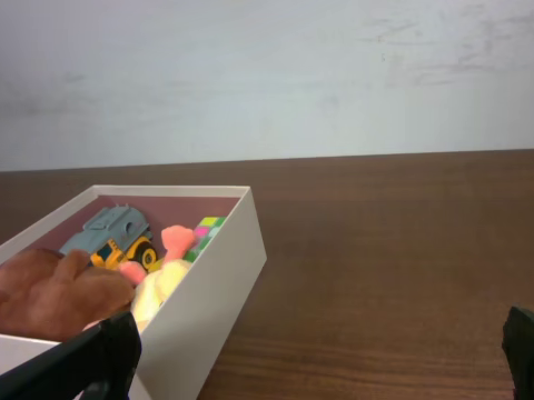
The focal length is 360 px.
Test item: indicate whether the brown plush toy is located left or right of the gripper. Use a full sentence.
To bring the tool in line with the brown plush toy, nudge it left.
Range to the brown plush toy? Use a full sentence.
The range from the camera to the brown plush toy is 27.2 centimetres.
